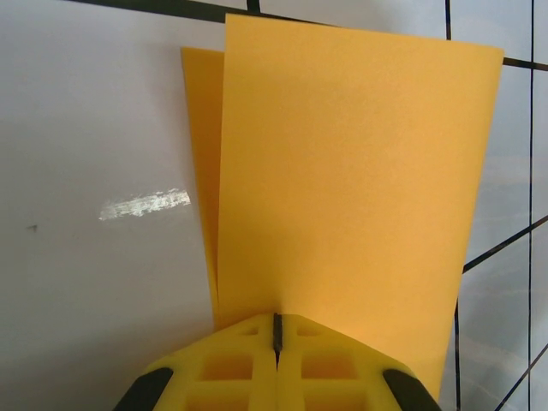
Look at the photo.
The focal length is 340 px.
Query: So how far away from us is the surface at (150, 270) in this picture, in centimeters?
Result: 7.5 centimeters
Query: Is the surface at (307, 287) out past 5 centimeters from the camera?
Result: Yes
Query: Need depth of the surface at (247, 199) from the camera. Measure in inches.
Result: 3.2 inches
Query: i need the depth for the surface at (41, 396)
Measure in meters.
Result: 0.064 meters
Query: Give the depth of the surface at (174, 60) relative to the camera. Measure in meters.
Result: 0.075 meters
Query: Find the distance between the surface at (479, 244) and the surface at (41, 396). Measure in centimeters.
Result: 18.7 centimeters
